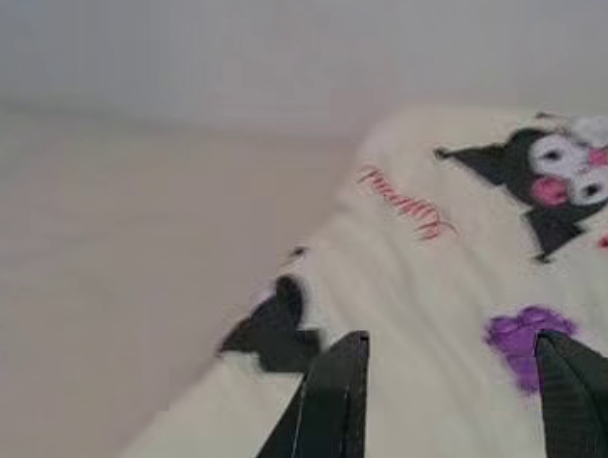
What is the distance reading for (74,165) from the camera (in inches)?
40.96

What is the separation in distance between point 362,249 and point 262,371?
0.192 metres

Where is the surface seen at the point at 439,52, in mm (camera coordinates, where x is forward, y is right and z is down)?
(934, 188, -242)

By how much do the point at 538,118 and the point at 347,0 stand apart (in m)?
0.305

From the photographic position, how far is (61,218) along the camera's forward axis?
0.928 meters

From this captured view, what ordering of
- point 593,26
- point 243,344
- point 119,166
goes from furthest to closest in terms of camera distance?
point 119,166 → point 593,26 → point 243,344

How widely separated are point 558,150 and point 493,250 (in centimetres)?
20.1

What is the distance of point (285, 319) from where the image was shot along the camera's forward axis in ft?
2.015

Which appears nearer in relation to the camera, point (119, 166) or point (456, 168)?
point (456, 168)

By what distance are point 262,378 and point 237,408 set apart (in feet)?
0.127

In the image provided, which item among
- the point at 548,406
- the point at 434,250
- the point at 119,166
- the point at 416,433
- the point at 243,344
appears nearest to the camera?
the point at 548,406

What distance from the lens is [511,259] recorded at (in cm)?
68.1

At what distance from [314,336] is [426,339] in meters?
0.098

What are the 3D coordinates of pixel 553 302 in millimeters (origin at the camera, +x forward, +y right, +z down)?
(619, 237, 70)

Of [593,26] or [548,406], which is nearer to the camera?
[548,406]

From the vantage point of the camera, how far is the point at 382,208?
75.6 cm

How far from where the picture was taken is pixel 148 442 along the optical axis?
1.588ft

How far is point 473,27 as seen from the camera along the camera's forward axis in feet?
2.966

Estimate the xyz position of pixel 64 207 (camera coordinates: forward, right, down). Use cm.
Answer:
(94.8, -31.5, -2.7)

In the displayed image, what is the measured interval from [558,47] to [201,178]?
0.517 metres

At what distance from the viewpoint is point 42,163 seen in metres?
1.052

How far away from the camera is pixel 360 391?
3.60 inches
